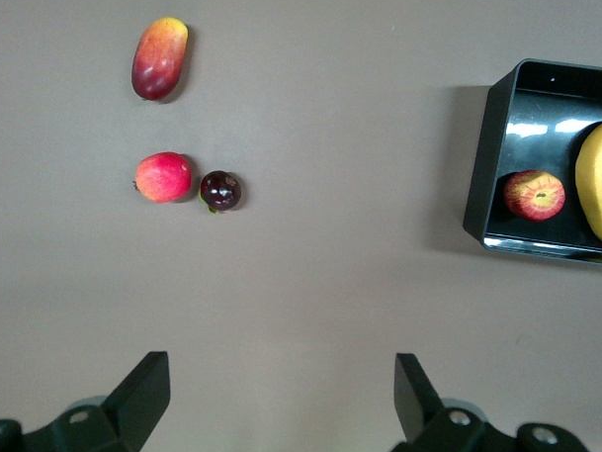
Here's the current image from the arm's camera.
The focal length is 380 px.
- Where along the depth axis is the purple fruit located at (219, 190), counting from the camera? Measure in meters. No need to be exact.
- Its depth is about 0.56 m.
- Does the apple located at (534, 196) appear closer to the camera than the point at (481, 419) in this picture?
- No
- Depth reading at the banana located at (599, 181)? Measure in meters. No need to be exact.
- Close to 0.53 m.
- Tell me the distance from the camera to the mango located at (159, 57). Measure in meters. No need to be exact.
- 0.54 m, roughly.
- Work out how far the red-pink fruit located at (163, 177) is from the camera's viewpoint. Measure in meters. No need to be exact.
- It's 0.55 m away.
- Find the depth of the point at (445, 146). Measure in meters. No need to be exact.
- The point at (445, 146) sits about 0.58 m away.
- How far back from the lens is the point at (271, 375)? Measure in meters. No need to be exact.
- Around 0.66 m.
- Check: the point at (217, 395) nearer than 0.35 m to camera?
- No
